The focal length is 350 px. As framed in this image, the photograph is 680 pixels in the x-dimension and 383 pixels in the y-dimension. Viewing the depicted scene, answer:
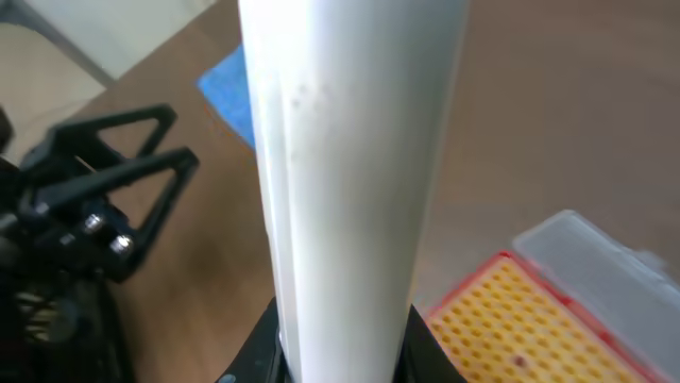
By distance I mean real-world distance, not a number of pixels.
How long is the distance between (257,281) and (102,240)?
0.185m

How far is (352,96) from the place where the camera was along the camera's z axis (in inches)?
1.72

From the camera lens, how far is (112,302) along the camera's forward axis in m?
0.408

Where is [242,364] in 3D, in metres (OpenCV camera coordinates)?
(-0.018, 0.032, 0.066)

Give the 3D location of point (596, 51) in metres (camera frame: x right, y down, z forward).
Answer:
(0.271, -0.149, 0.361)

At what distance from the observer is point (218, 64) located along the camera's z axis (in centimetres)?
59.4

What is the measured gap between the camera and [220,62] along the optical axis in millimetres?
598

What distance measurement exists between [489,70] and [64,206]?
16.23 inches

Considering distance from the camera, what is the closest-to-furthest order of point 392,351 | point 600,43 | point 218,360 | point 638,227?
point 392,351, point 638,227, point 218,360, point 600,43

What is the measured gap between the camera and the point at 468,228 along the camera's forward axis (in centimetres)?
32.1

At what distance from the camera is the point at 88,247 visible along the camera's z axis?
20.2cm

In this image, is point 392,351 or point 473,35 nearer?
point 392,351

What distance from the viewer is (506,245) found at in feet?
0.992

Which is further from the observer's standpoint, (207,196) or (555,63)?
(207,196)

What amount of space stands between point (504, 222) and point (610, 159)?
0.109m

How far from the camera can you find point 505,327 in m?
0.224

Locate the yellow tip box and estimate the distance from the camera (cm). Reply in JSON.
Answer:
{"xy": [519, 326], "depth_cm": 22.1}

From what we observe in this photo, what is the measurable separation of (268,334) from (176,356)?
13.74 inches
